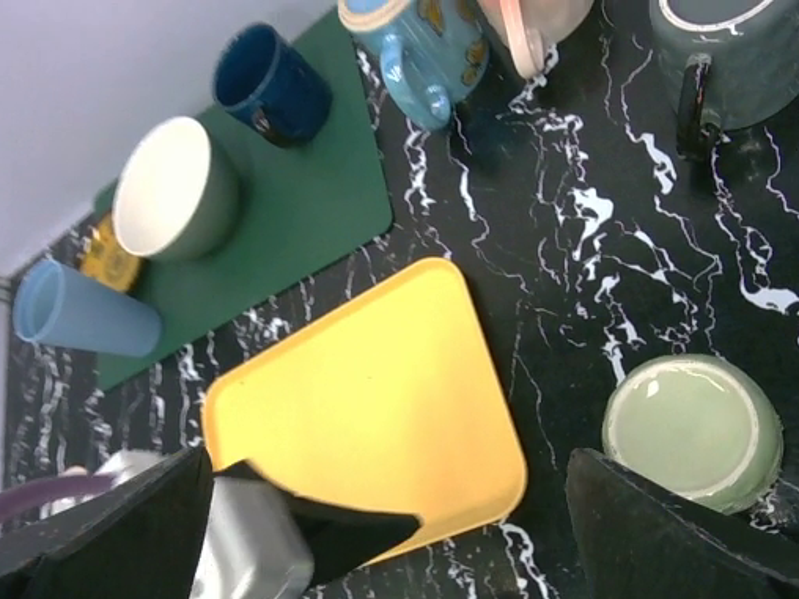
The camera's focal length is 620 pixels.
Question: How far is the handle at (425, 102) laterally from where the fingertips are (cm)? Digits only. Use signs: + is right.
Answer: 2.8

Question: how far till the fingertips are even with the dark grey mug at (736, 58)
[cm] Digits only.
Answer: 28.6

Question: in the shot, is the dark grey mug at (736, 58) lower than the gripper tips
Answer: no

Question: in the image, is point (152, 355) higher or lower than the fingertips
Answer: higher

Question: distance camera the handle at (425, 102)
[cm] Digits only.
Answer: 49.6

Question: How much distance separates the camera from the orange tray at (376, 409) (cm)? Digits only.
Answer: 52.0

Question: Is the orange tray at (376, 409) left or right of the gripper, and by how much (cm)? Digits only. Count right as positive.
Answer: -1.3

